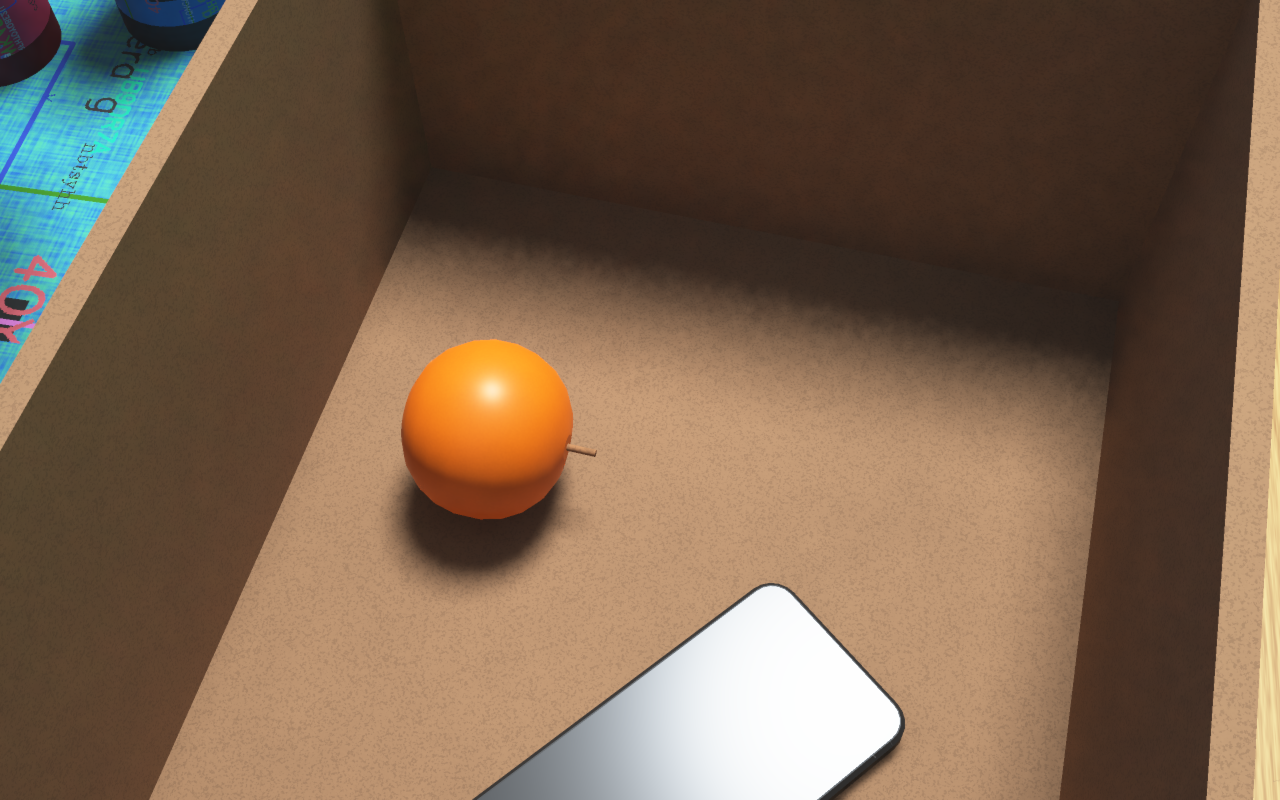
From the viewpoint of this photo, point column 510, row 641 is 50.7 centimeters away.
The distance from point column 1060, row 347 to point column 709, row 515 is 15.2 centimeters.
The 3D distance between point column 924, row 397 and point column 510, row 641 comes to 17.8 centimeters.
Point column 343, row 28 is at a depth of 50.2 centimeters.
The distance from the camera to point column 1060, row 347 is 56.7 centimeters.
